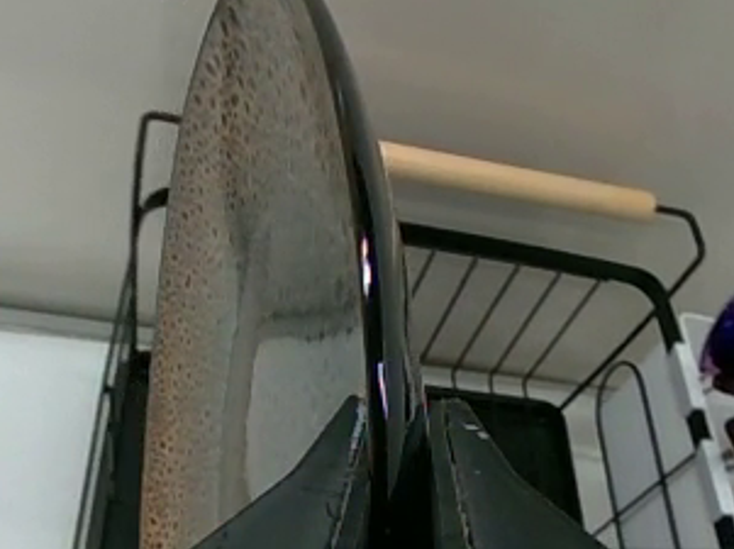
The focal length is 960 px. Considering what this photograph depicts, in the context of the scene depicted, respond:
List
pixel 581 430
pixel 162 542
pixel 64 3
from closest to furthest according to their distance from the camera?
pixel 162 542 → pixel 64 3 → pixel 581 430

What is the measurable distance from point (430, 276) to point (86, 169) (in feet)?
0.679

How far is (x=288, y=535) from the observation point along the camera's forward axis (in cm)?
8.9

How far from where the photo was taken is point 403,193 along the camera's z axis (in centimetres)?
53.1

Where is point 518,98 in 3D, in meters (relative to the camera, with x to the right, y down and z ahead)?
(0.082, -0.095, 0.517)

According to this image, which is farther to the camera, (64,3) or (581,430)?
(581,430)

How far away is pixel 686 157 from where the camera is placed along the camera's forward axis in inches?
21.80

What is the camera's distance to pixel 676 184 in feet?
1.871

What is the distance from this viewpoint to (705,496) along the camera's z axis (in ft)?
1.602

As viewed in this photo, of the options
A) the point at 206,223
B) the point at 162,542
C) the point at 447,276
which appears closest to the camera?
the point at 206,223

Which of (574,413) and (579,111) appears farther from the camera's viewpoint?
(574,413)

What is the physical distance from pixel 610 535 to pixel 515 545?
1.735ft

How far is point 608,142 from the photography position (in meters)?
0.544

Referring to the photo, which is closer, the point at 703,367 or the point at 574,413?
the point at 703,367

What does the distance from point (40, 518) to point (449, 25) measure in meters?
0.363

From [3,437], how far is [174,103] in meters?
0.234

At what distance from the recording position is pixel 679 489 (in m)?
0.515

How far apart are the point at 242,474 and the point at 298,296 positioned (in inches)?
2.59

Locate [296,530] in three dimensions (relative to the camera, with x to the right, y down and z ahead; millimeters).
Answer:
(-7, 24, 91)

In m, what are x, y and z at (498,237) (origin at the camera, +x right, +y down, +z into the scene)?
(0.077, -0.021, 0.559)

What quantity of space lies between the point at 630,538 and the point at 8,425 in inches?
14.94

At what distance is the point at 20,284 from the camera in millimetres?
633

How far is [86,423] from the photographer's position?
0.609m
